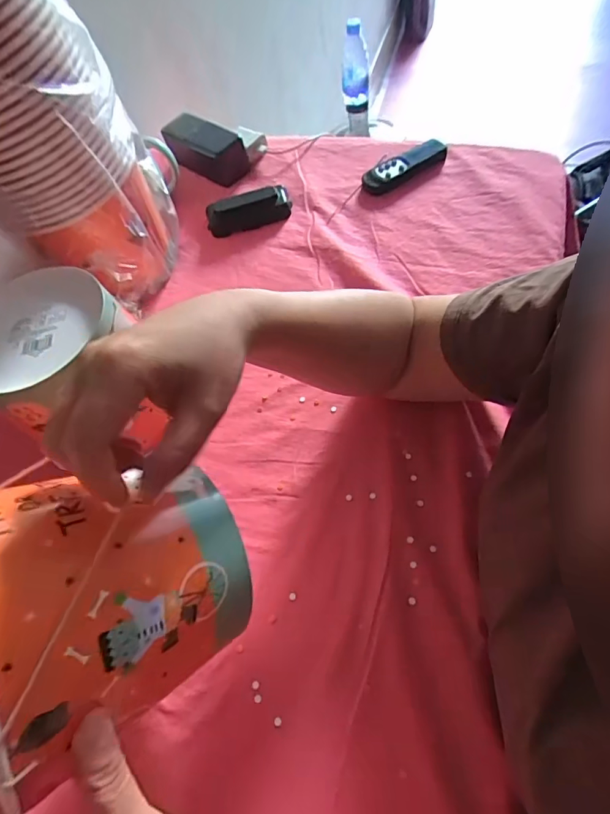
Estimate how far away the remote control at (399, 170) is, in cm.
57.9
